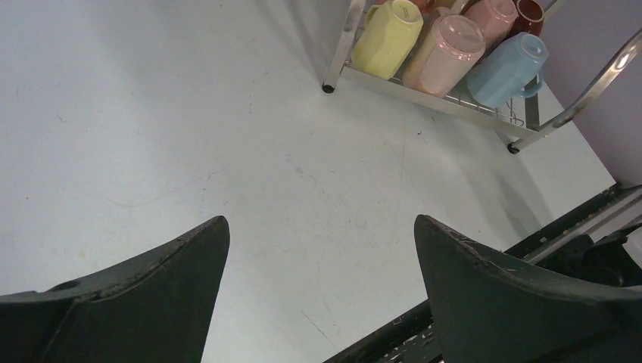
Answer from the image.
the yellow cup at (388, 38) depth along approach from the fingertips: 38.3 centimeters
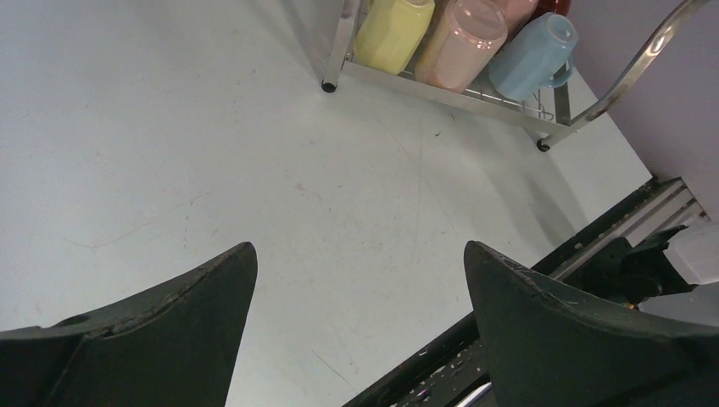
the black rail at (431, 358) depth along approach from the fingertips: 6.8 centimeters
